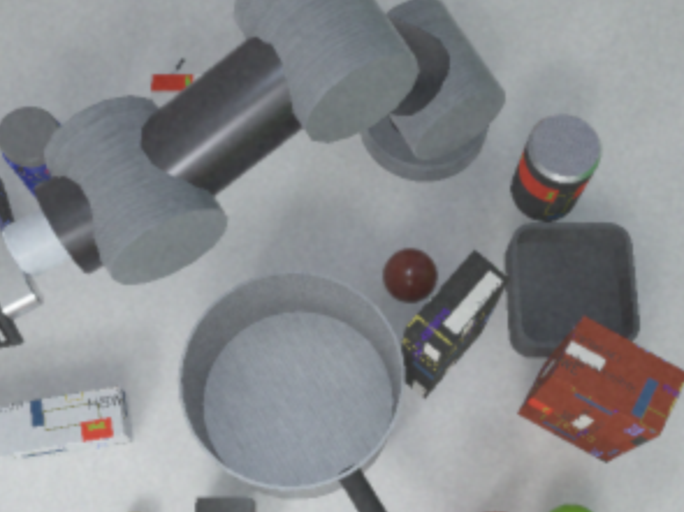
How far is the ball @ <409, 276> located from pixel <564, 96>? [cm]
30.1 centimetres

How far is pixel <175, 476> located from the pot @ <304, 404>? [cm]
14.3 centimetres

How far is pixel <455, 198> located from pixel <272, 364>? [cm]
26.7 centimetres

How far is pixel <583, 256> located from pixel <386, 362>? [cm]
24.5 centimetres

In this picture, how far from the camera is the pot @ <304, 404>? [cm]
94.3 centimetres

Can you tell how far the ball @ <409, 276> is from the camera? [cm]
93.6 centimetres

